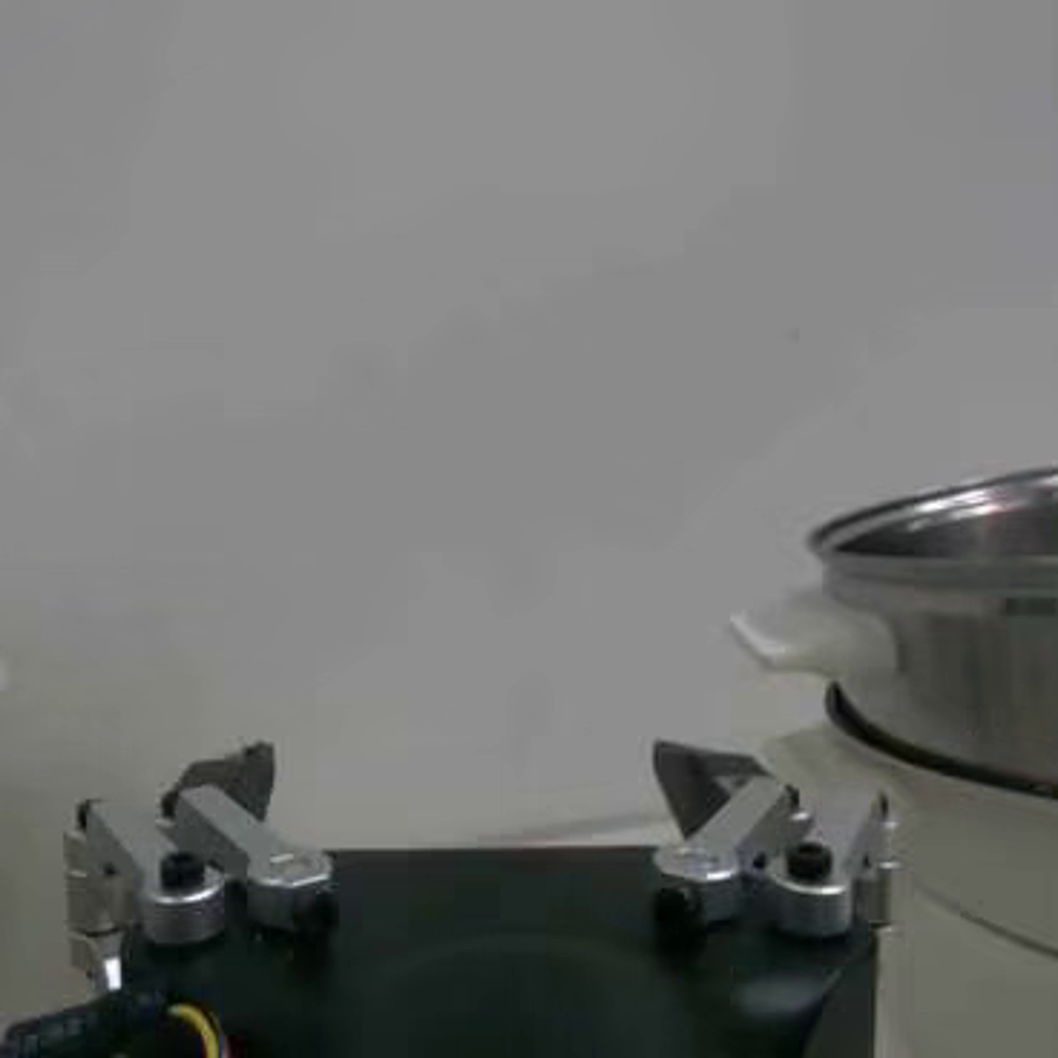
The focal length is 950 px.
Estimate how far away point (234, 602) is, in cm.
71.6
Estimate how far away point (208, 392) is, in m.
0.704
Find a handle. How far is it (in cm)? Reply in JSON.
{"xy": [800, 633], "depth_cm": 35.2}
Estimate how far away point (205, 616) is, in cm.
72.0
